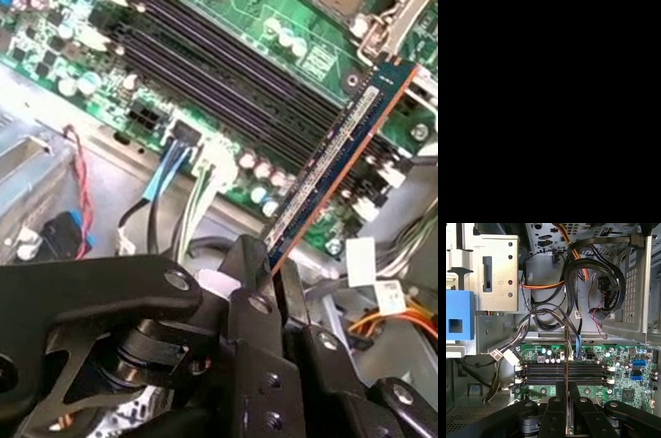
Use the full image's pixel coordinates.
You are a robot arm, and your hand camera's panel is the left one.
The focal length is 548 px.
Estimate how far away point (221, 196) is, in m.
0.295
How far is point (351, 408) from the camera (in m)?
0.097
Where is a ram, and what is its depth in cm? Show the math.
Position in the image: (343, 154)
Opposite edges: (268, 254), (401, 63)
Apparent size = √((401 − 268)² + (254 − 63)²) = 233 px
Actual size ≈ 5.7 cm
Distance from the camera = focal length × actual size ÷ apparent size = 548 × 5.7 ÷ 233 = 13.4 cm
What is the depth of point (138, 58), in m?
0.248
